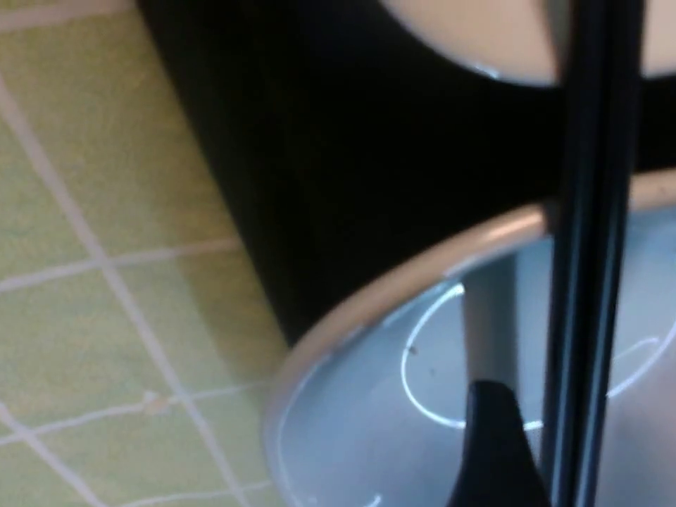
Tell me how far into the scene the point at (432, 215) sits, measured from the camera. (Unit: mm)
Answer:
Close to 126 millimetres.
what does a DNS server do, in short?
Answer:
Translates domain names to IP addresses
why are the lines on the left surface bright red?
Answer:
They aren't red, they're a pale whitish colour.
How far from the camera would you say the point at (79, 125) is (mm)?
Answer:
108 millimetres, roughly.
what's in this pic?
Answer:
A blurry close-up of two pale round dishes on a black surface, with dark rods across them and a yellow-green surface with pale grid lines to the left.
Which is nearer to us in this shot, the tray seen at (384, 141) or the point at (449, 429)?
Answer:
The tray seen at (384, 141), it seems.
